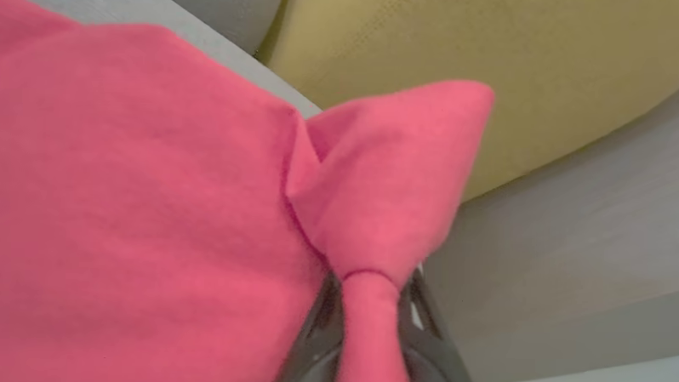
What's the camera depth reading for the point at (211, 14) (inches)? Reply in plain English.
17.3 inches.

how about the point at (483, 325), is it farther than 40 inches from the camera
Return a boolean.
false

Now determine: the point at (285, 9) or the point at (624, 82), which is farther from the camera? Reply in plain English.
The point at (285, 9) lies farther out.

